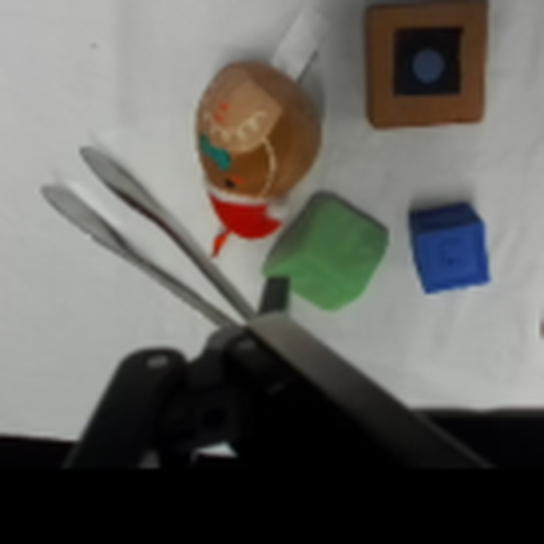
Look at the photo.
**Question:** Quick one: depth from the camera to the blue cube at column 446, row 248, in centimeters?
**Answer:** Close to 38.5 centimeters.

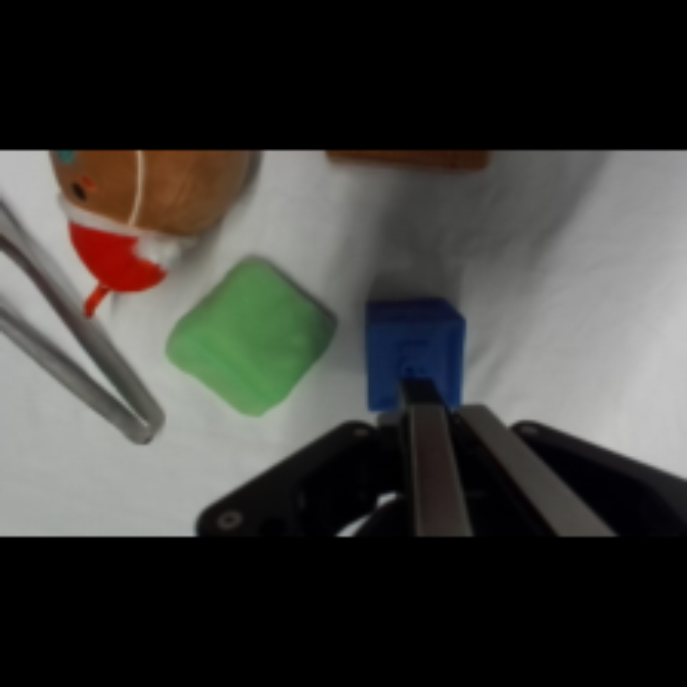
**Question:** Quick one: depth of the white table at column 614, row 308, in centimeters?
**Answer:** Close to 25.3 centimeters.

